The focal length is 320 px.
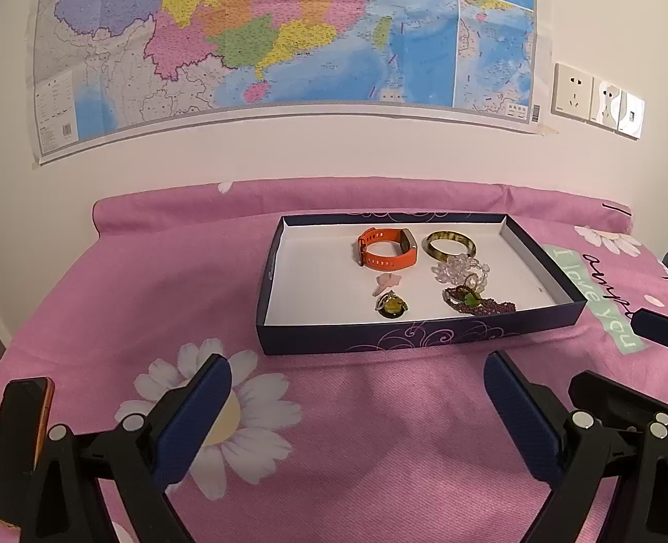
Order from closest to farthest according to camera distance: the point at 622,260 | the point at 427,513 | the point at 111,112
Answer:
the point at 427,513 → the point at 622,260 → the point at 111,112

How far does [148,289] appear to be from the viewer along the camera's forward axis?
0.995 feet

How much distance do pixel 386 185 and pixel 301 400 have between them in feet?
1.092

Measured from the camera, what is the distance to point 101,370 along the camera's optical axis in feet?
0.691

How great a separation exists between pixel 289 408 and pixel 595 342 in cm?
28.2

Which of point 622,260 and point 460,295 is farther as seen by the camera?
point 622,260

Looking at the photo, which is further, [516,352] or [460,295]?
[460,295]

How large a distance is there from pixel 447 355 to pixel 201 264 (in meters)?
0.274

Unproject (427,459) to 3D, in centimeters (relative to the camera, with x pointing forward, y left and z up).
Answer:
(16.3, -5.6, -11.7)

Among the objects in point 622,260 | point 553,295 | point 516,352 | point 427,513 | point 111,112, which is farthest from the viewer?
point 111,112

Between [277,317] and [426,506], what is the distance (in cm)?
18.8

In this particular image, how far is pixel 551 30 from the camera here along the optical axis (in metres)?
0.289

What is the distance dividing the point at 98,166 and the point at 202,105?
0.241 metres

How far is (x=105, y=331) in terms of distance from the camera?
249mm

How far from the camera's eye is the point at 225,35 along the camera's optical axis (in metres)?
0.326

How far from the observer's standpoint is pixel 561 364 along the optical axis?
0.209m

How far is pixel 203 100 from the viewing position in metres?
0.381

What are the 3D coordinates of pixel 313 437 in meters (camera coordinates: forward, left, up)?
(0.181, 0.015, -0.106)

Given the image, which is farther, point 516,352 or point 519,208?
point 519,208

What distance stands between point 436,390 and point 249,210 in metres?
0.357

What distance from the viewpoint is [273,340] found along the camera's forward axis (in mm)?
228

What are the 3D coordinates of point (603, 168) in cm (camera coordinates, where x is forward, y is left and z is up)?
(41.1, -50.8, 19.7)

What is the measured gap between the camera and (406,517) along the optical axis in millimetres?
133
